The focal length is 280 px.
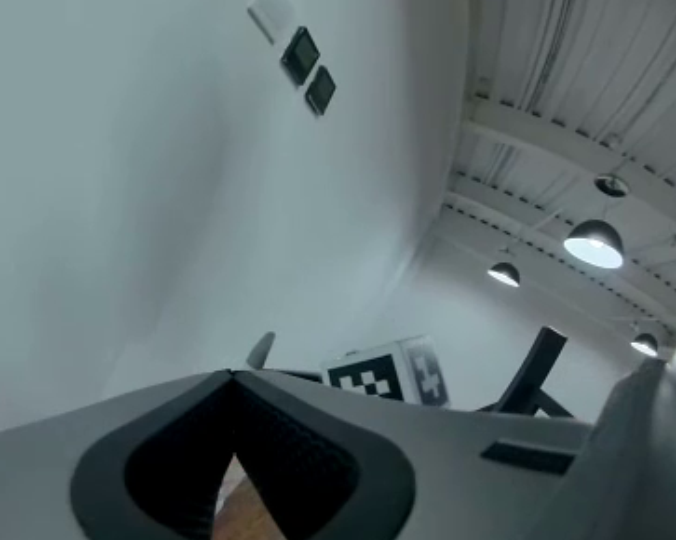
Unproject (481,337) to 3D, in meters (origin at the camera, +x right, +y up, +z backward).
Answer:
(2.384, -1.129, -4.770)

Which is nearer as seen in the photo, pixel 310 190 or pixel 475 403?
pixel 310 190

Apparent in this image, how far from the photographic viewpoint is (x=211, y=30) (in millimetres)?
287

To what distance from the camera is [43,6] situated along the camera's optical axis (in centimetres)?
9.7

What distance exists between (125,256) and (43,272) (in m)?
0.13

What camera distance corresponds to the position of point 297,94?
1.723 feet

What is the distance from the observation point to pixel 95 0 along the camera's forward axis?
5.50 inches

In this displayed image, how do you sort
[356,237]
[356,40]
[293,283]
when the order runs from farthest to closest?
[356,237] → [293,283] → [356,40]

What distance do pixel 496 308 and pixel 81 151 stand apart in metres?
5.50

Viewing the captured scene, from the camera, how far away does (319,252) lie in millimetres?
1062

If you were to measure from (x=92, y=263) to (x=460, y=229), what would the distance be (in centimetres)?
548.9

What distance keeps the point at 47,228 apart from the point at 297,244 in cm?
68.5

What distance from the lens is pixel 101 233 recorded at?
0.967 feet

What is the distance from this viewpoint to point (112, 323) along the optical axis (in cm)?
38.4

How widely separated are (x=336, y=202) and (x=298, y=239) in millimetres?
213

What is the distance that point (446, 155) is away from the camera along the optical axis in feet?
9.06

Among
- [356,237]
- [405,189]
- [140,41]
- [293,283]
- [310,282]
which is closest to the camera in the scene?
[140,41]

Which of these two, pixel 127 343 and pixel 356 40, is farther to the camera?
pixel 356 40

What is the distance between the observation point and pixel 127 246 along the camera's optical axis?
1.132ft

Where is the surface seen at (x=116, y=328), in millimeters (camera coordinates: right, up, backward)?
(-380, -121, -396)

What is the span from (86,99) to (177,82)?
0.438ft

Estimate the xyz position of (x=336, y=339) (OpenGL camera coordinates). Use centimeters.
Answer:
(-0.4, -58.8, -243.4)

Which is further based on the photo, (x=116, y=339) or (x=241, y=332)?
(x=241, y=332)
